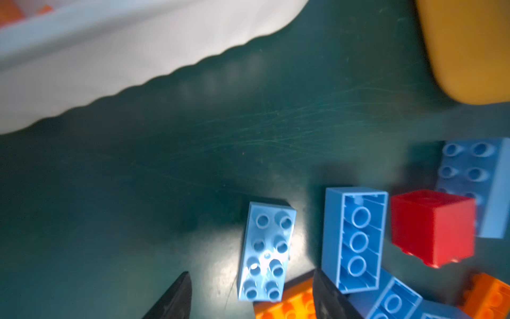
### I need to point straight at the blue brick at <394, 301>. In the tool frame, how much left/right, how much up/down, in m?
The gripper should go 0.107 m right and 0.055 m down.

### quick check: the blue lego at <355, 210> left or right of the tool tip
My answer: right.

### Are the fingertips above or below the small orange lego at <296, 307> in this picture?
The fingertips appear above the small orange lego at <296, 307> in the picture.

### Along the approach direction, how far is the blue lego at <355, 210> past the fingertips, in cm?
2.9 cm along the approach axis.

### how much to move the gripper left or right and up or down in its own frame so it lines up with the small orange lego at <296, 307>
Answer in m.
It's 0.033 m right and 0.054 m down.

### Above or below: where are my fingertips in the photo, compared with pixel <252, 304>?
In the photo, the fingertips are above pixel <252, 304>.

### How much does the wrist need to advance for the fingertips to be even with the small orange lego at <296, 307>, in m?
0.011 m more.

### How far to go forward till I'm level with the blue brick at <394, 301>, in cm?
About 1.5 cm.

